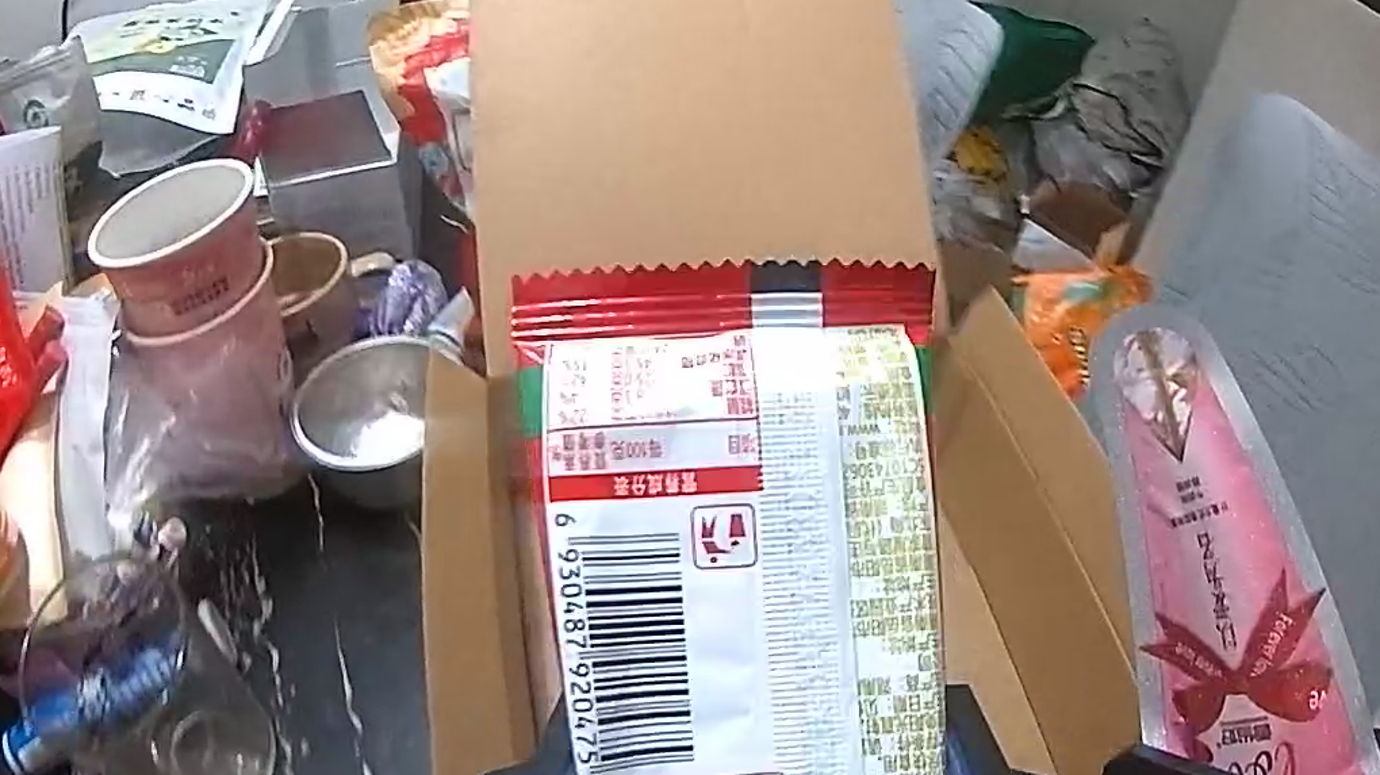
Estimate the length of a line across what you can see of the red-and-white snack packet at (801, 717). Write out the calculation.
Physical span ~ 4.7 cm
Endpoints: (570, 730), (941, 710)
Span in the image = sqrt((941 - 570)**2 + (730 - 710)**2) = 372 px
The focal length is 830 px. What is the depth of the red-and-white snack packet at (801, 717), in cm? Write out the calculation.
Distance = focal length * physical span / span in the image = 830 * 4.7 / 372 = 10.5 cm
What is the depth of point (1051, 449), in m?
0.347
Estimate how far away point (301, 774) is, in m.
0.317
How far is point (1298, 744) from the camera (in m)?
0.125
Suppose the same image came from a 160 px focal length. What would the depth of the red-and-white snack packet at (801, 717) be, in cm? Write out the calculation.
Distance = focal length * physical span / span in the image = 160 * 4.7 / 372 = 2.0 cm
